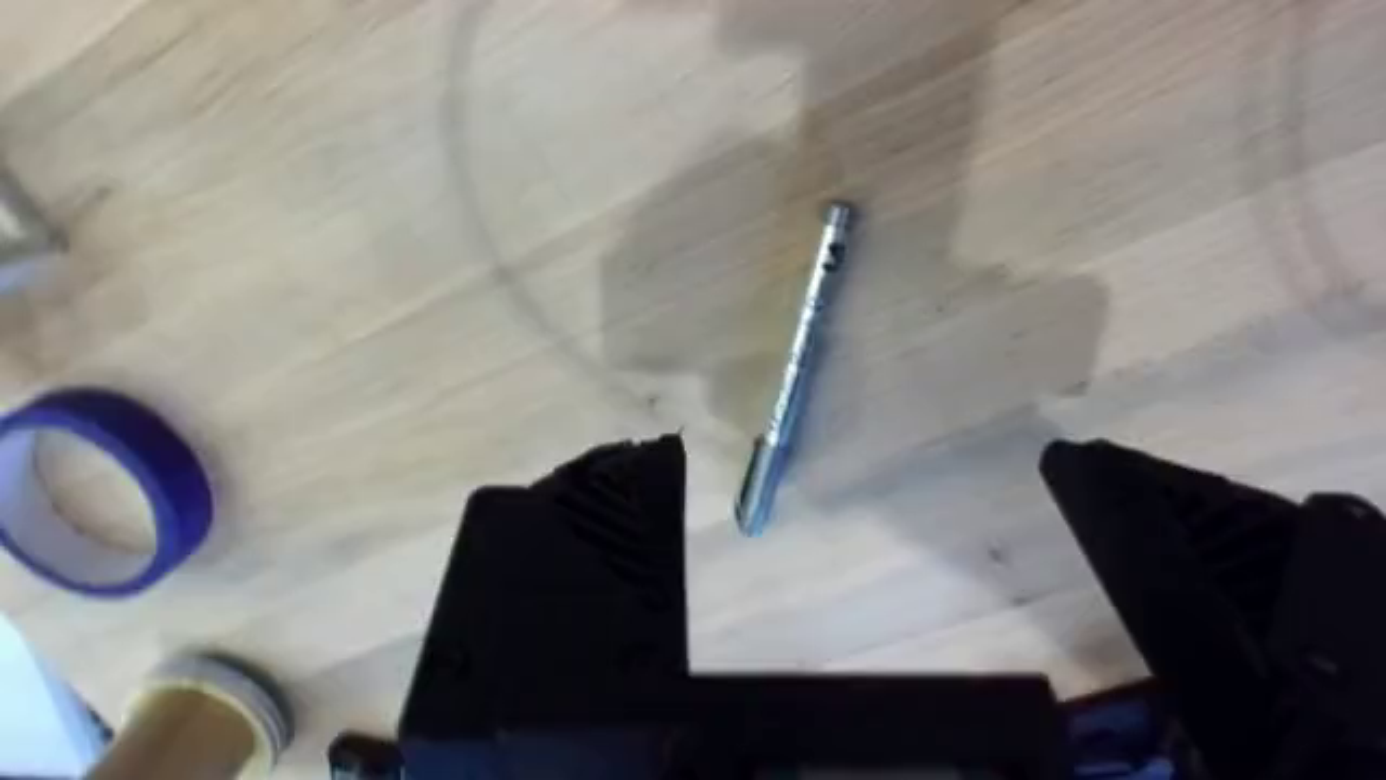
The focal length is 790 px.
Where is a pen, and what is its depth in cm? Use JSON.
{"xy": [793, 365], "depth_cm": 30.6}
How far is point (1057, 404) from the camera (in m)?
0.308
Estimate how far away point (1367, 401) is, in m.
0.294
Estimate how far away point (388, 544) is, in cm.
37.0
